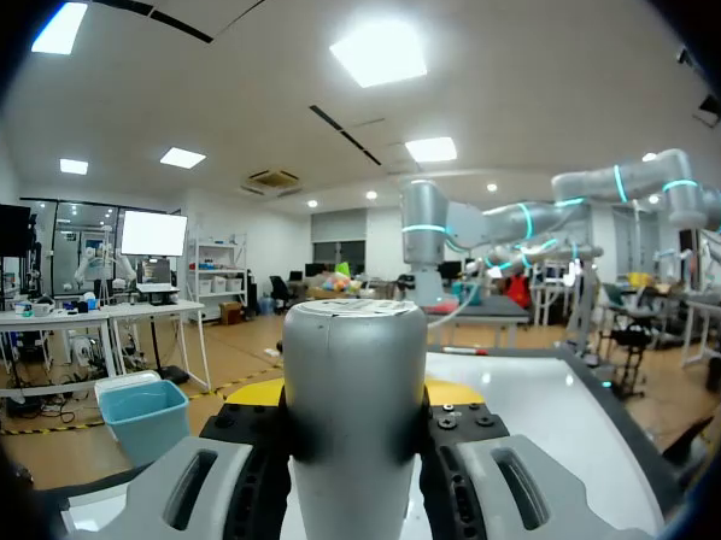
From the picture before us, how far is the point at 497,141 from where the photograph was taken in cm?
259.9

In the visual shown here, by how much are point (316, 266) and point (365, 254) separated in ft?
4.05

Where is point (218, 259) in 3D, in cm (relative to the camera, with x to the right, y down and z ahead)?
(-280.5, -20.8, 451.5)

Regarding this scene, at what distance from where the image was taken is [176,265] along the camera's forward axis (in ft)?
13.20

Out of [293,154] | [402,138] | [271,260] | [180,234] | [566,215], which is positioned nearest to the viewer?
[566,215]

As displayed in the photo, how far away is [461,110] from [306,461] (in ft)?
9.41

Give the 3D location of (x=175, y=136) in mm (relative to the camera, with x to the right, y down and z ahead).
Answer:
(-2278, -1653, 2212)

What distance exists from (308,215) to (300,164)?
2673 millimetres

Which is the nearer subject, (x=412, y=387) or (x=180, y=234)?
(x=412, y=387)

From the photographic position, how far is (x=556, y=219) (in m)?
0.55

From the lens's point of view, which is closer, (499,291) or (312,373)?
(312,373)

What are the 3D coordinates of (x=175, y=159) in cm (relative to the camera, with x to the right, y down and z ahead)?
(-264.8, -159.1, 269.9)

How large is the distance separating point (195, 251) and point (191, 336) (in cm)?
164.2

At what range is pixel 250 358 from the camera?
2.58m

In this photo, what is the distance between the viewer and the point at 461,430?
0.201ft

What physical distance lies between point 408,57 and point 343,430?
6.958ft

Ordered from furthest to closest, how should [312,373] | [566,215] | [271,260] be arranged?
[271,260] > [566,215] > [312,373]

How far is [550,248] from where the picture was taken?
123.4cm

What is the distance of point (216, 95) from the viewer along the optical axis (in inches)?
67.50

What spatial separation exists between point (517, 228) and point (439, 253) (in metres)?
0.26

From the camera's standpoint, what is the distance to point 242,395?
82 millimetres

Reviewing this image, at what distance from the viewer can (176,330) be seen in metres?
1.87

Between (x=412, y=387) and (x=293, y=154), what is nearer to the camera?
(x=412, y=387)
